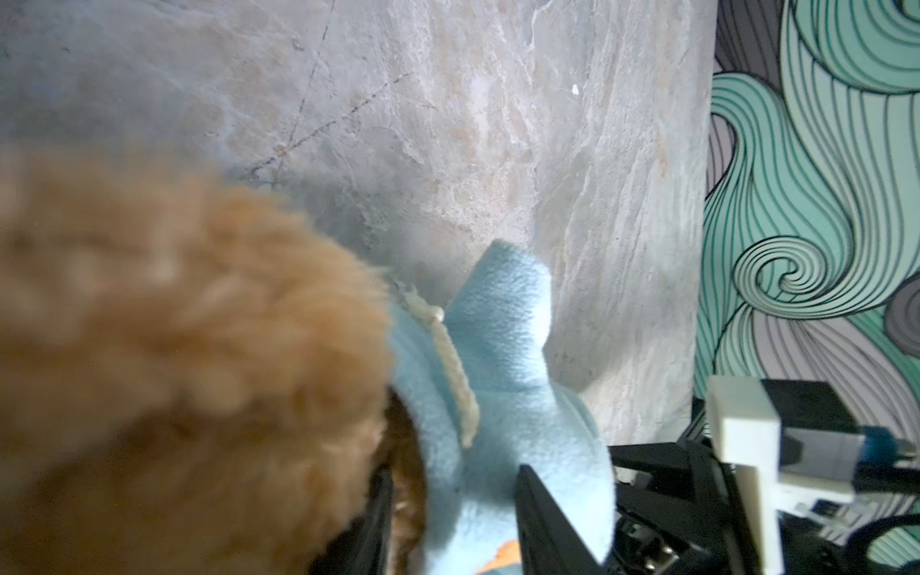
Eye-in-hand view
Prompt: Need to know: does aligning with the blue cloth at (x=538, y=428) require a leftward move of the jaws?
Response: no

Prompt: Along the approach direction, how far must the gripper still advance to reach the blue cloth? A rough figure will do.
Response: about 1 cm

